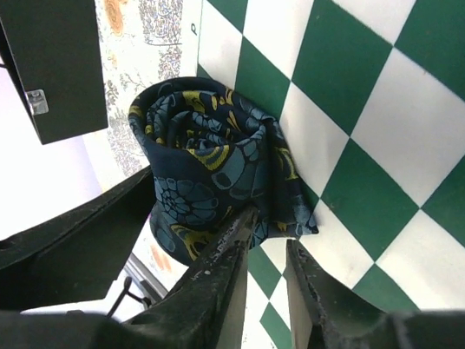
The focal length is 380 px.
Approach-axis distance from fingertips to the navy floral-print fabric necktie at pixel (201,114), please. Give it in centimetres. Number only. 8.1
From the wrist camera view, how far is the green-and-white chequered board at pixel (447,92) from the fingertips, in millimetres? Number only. 83
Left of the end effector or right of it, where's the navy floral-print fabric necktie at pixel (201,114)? left
